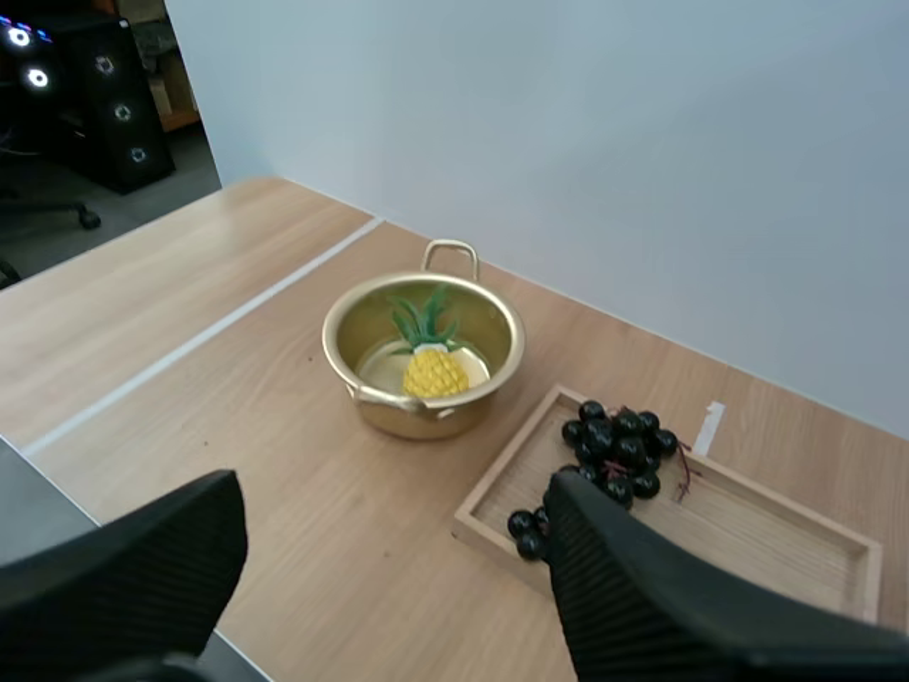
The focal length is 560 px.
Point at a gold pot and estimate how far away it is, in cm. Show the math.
Location: (361, 337)
Edges: (384, 275), (475, 423)
Size in the image = √((475 - 384)² + (423 - 275)²) = 174 px
Real size ≈ 15.9 cm
Distance = focal length · real size / size in the image = 560 · 15.9 / 174 = 51.2 cm
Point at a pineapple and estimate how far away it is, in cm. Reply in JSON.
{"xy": [433, 375], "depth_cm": 43.6}
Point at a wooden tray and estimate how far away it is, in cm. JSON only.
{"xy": [730, 522], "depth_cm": 41.1}
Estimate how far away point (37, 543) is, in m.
1.10
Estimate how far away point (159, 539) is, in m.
0.09
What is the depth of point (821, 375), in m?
0.50
